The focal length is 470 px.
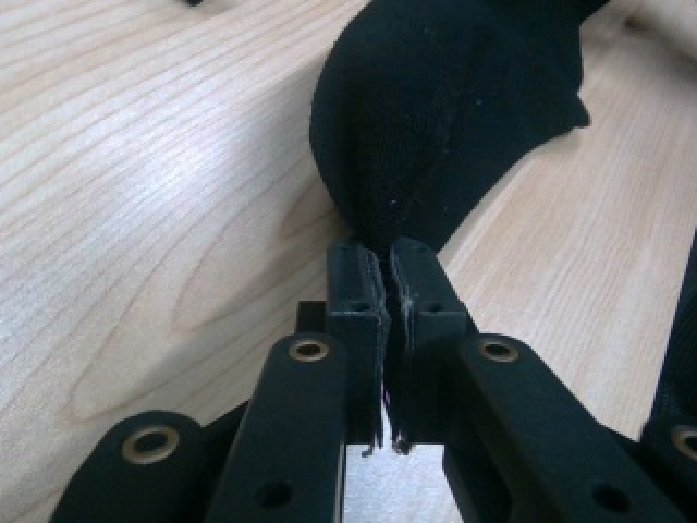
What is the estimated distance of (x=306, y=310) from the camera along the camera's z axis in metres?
0.091

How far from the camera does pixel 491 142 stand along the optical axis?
17.7cm

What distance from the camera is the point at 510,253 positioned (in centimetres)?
16.6

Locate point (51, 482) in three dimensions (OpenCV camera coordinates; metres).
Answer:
(-0.057, 0.042, 0.088)

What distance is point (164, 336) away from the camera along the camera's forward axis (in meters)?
0.108

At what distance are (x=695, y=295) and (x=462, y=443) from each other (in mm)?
214

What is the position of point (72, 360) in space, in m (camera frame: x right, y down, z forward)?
(-0.059, 0.021, 0.098)

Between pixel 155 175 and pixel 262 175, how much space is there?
3.0 cm

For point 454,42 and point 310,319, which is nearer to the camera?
point 310,319

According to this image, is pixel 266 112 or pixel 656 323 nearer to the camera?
pixel 266 112

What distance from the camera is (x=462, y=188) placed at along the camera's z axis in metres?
0.161

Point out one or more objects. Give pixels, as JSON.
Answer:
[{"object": "sock", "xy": [456, 107]}]

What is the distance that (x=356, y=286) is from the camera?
0.284ft

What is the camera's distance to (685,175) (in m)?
0.243

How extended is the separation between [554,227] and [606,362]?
0.052 meters

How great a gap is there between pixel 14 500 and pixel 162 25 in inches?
5.41

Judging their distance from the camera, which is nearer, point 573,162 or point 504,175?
point 504,175

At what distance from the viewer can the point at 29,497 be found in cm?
8.5
